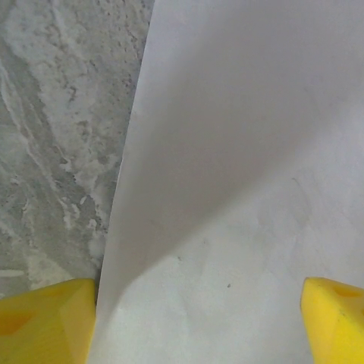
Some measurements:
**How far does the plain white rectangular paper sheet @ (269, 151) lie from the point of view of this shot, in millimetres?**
It's roughly 96 mm from the lens.

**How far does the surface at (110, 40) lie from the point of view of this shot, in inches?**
It's 3.1 in away.

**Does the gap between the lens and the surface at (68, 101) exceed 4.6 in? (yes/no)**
no

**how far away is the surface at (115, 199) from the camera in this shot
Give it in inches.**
Depth: 3.5 in.

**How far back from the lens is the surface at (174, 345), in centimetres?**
10.7 cm or so.

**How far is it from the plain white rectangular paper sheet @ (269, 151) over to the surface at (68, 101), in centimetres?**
approx 6.2 cm

